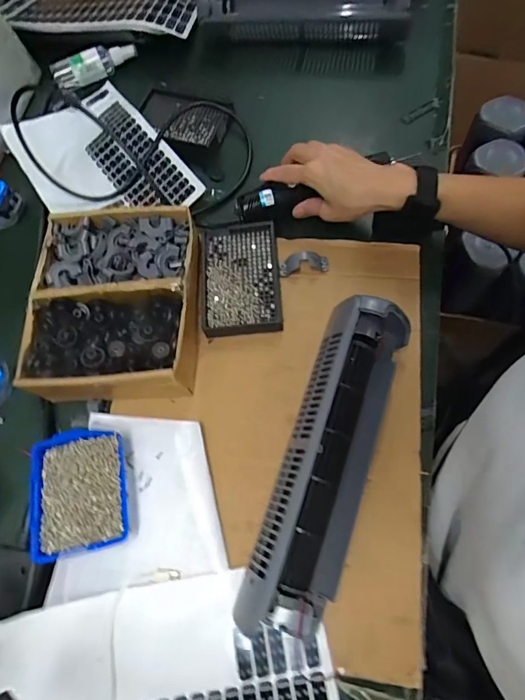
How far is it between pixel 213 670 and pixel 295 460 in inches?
7.66

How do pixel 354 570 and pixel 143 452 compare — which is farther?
pixel 143 452

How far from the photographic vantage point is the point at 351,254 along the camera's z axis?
0.508 metres

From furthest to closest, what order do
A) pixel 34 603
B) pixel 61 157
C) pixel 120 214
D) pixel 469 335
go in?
pixel 469 335, pixel 61 157, pixel 120 214, pixel 34 603

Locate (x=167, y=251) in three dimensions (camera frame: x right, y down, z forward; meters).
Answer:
(-0.106, -0.110, 0.475)

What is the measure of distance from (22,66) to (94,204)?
0.887ft

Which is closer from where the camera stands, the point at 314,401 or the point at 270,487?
the point at 314,401

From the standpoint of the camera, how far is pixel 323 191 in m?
0.471

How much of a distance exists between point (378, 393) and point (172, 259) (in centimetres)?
26.5

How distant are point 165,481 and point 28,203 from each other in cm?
43.1

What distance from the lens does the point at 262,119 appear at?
650 millimetres

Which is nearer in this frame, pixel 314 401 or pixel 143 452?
pixel 314 401

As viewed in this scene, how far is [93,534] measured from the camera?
0.391m

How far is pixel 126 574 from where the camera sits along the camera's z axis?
1.327ft

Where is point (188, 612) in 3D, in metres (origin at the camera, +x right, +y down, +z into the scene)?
(-0.067, 0.235, 0.383)

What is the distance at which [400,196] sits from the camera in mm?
441

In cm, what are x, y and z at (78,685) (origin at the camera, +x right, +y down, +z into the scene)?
(-15.6, 28.5, 36.2)

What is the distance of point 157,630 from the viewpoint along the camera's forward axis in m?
0.379

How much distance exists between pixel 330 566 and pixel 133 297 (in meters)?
0.322

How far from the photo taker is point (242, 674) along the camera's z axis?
0.365 metres

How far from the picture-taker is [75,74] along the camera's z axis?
644 millimetres

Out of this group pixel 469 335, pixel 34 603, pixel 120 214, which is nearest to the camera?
pixel 34 603

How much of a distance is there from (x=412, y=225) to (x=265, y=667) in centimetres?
48.0
